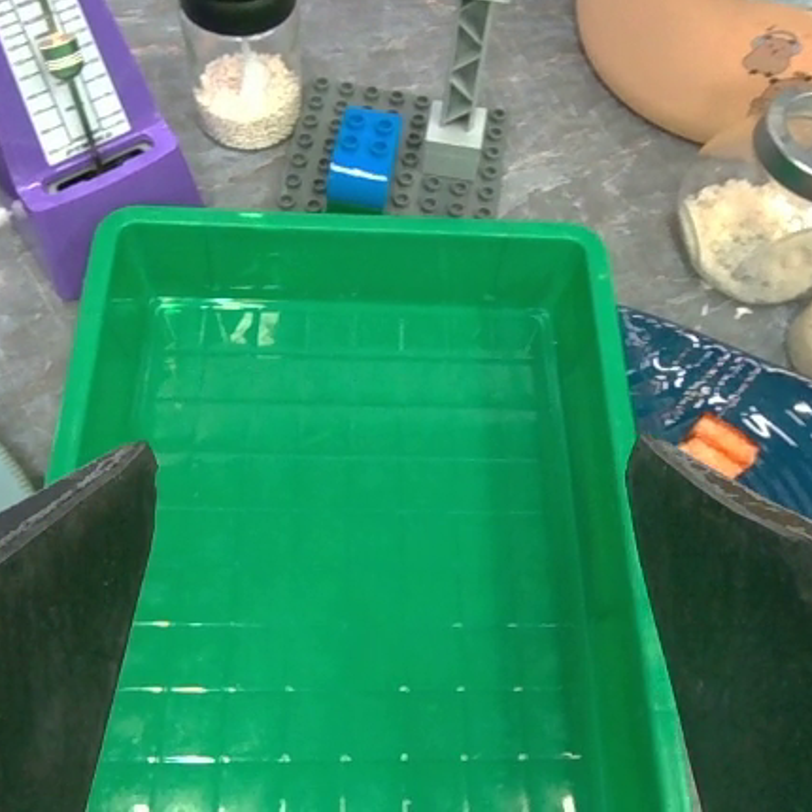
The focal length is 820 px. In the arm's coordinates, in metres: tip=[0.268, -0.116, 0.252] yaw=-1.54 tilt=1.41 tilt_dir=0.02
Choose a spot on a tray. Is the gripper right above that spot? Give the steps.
Tray: pixel (393, 656)
Going straight down, the gripper lands at: (352, 681)
Offset right in the image ≈ 0.018 m
Offset up in the image ≈ 0.010 m
Image right, in the arm's axes = (cos(yaw), sin(yaw)) = (cos(-1.54), sin(-1.54)) = (0.031, -1.000)
Image up, in the arm's axes = (-sin(yaw), cos(yaw)) = (1.000, 0.031)
Move = offset right × image right + offset up × image up = 0.018 × (0.031, -1.000) + 0.010 × (1.000, 0.031) = (0.011, -0.018) m
Goal = tip + move = (0.268, -0.116) + (0.011, -0.018) = (0.279, -0.134) m
Distance to move = √(0.011² + (-0.018)²) = 0.021 m
Lined up (within 0.02 m)? 0.021 ≥ 0.02, so no
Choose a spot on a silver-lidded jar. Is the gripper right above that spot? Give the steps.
Silver-lidded jar: pixel (782, 184)
Going straight down, the gripper lands at: (352, 681)
Offset right in the image ≈ 0.201 m
Offset up in the image ≈ 0.213 m
Image right, in the arm's axes = (cos(yaw), sin(yaw)) = (cos(-1.54), sin(-1.54)) = (0.031, -1.000)
Image up, in the arm's axes = (-sin(yaw), cos(yaw)) = (1.000, 0.031)
Move = offset right × image right + offset up × image up = 0.201 × (0.031, -1.000) + 0.213 × (1.000, 0.031) = (0.219, -0.194) m
Goal = tip + move = (0.268, -0.116) + (0.219, -0.194) = (0.487, -0.310) m
Distance to move = √(0.219² + (-0.194)²) = 0.293 m
Lined up (within 0.02 m)? 0.293 ≥ 0.02, so no
